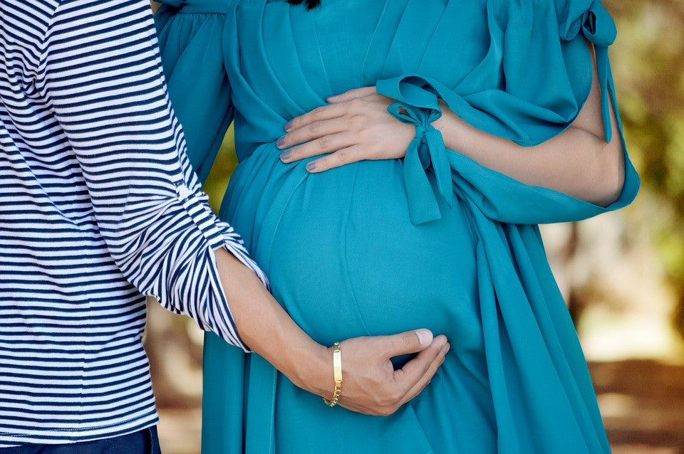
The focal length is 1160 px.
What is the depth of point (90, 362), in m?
1.137
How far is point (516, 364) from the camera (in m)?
1.288
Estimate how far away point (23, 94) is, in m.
1.103
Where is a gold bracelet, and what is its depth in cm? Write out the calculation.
Pixel: (337, 376)
Opposite edges: (333, 406), (338, 342)
Apparent span = sqrt((338 - 333)^2 + (406 - 342)^2) = 64 px
Physical span ≈ 6.7 cm
Depth = focal length * physical span / apparent span = 1160 * 6.7 / 64 = 121.4 cm
